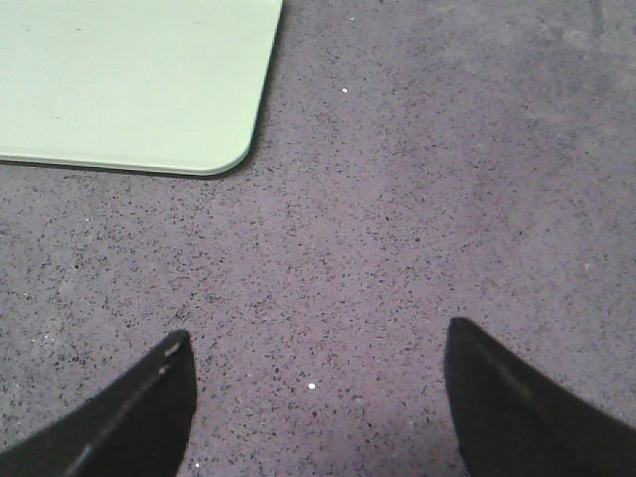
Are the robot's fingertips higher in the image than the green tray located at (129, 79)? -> no
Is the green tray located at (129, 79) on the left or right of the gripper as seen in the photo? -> left
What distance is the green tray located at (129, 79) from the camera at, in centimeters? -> 43.9 centimetres
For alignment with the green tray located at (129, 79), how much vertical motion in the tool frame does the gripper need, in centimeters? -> up by 3.9 centimetres
